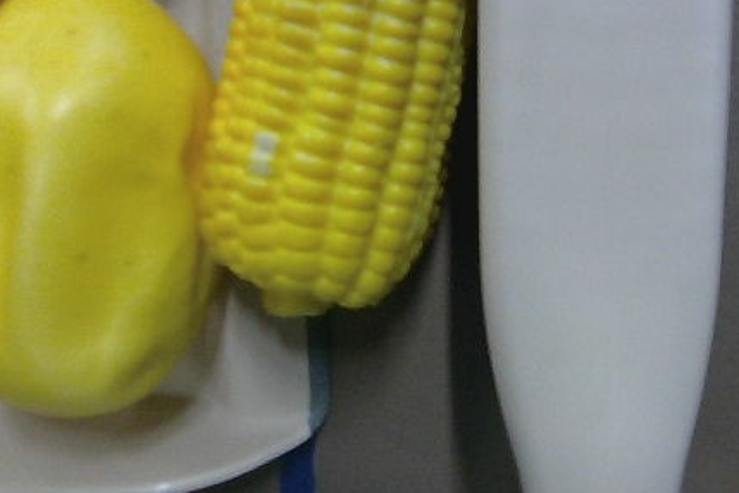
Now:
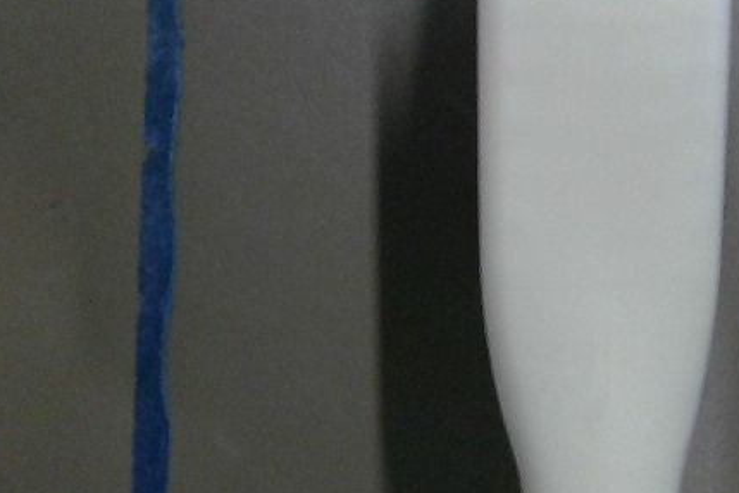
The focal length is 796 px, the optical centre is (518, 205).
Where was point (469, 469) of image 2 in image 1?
hidden
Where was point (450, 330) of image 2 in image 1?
hidden
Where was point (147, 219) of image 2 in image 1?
hidden
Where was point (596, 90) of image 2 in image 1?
moved
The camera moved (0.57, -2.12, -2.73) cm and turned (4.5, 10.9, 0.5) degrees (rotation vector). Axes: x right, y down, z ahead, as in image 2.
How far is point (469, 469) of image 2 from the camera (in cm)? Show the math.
Same point in image 1: hidden, so can't triangulate
Depth by eye ~ 21.4 cm
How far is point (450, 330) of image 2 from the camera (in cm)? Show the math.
Same point in image 1: hidden, so can't triangulate
Depth by eye ~ 21.3 cm
